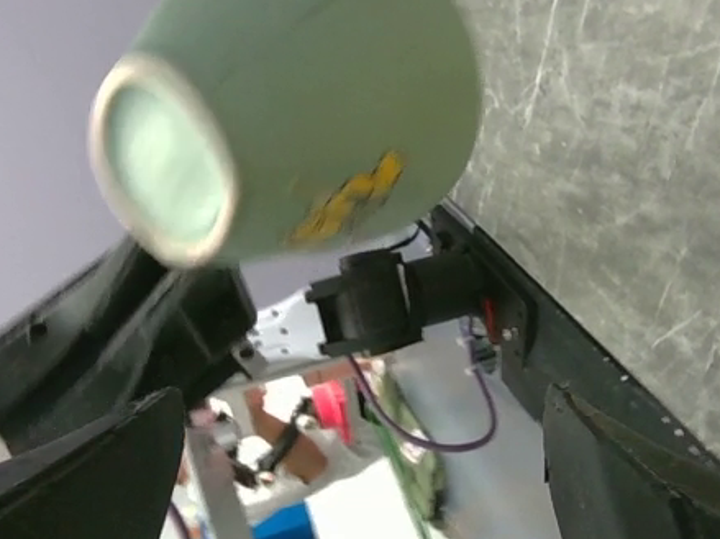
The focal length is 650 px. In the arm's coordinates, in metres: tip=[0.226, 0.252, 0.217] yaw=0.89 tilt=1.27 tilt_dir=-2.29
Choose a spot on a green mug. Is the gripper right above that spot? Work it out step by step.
Green mug: at (292, 104)
Going straight down, the gripper lands: right of the image
Error right in the image ~ -0.035 m
Error up in the image ~ 0.057 m
Image right, in the arm's axes = (cos(yaw), sin(yaw)) = (cos(0.89), sin(0.89)) = (0.629, 0.777)
Image up, in the arm's axes = (-sin(yaw), cos(yaw)) = (-0.777, 0.629)
Move = error right * image right + error up * image up = -0.035 * (0.629, 0.777) + 0.057 * (-0.777, 0.629) = (-0.066, 0.009) m
Goal = tip + move = (0.226, 0.252) + (-0.066, 0.009) = (0.160, 0.261) m
Length of the move = sqrt((-0.066)**2 + 0.009**2) = 0.067 m
Lined up (within 0.02 m)? 0.067 >= 0.02, so no
